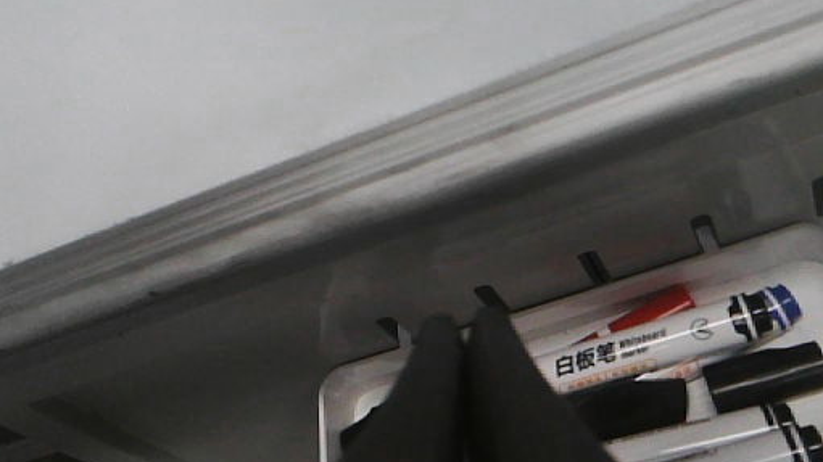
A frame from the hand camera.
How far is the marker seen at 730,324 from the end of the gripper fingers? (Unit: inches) Measured from the fingertips, the marker seen at 730,324 is 7.2 inches away.
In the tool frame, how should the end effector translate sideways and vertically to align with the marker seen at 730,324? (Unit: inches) The sideways and vertical offset from the gripper's axis to the marker seen at 730,324 is 3.6 inches to the right and 3.1 inches down.
